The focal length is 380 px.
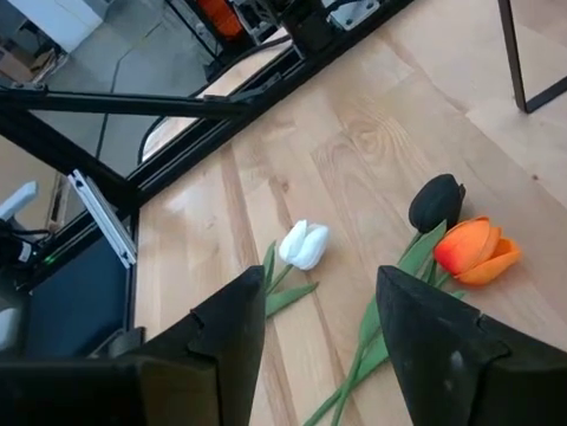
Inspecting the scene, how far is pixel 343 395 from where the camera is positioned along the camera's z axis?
26.7cm

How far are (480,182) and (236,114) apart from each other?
331mm

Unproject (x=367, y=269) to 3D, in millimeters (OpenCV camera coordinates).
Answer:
(69, 46, 314)

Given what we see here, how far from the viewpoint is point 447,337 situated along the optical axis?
0.223 ft

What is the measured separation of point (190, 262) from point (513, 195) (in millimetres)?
333

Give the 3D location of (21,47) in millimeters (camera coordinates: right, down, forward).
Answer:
(-3036, -1912, 4386)

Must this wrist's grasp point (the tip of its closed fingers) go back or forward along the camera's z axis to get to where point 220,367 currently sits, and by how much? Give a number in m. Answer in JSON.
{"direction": "back", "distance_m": 0.050}

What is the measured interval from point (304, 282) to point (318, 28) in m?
0.320

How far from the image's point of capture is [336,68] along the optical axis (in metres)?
0.487

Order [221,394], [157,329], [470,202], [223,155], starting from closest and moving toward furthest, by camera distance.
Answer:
[221,394] < [470,202] < [157,329] < [223,155]

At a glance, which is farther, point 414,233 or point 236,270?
point 236,270

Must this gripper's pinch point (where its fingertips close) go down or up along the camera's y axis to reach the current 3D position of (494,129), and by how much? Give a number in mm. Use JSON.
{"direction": "up", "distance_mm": 88}

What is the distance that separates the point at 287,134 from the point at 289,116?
3.1 centimetres

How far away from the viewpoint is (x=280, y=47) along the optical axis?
0.587m

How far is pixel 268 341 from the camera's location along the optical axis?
331 millimetres

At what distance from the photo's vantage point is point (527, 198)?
10.66 inches

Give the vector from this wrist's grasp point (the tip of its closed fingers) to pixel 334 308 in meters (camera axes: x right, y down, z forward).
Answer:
(0.032, 0.058, 0.202)

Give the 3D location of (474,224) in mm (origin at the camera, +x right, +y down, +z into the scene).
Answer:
(127, 7, 253)

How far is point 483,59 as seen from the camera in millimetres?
358

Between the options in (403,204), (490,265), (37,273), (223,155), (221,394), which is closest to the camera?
(221,394)

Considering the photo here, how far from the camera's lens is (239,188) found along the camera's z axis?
46.8cm

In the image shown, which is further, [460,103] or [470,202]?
[460,103]

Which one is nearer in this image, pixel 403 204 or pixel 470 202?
pixel 470 202

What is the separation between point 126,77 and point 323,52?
12.410 feet

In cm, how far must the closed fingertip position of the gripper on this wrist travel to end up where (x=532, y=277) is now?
20.3

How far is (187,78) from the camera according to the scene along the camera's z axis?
2.849 m

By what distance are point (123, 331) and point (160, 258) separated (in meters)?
0.097
